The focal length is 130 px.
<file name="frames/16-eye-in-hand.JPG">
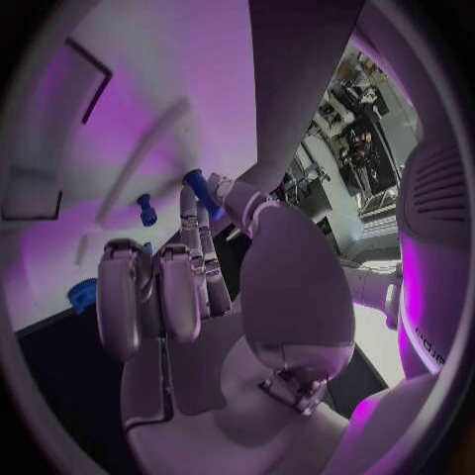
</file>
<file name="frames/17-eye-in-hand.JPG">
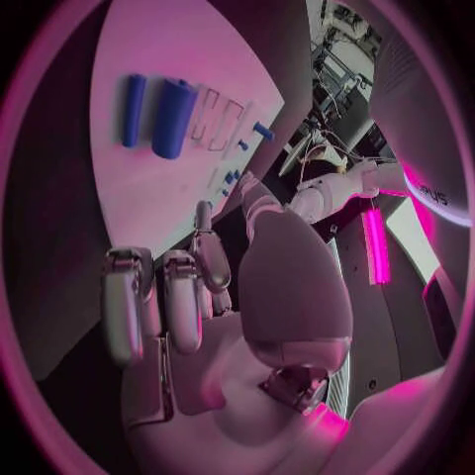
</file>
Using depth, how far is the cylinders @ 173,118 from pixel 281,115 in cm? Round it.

37

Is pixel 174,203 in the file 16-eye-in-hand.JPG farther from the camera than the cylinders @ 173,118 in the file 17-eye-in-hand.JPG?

Yes.

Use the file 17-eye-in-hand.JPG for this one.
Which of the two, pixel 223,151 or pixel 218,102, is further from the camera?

pixel 223,151

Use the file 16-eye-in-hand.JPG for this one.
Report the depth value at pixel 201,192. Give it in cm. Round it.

12

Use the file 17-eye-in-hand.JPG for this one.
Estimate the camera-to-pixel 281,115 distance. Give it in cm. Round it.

32

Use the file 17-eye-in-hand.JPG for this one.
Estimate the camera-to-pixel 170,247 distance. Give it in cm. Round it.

35

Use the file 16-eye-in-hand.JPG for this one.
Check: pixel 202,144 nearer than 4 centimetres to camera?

No.

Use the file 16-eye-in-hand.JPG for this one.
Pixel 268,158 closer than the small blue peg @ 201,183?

No.

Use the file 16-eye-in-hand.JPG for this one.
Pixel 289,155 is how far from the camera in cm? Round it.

30

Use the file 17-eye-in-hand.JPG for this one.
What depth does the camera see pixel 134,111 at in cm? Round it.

7

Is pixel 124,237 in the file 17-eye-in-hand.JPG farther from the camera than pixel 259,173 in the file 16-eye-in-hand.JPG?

No.

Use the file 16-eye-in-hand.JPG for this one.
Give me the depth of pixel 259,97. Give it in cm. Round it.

10

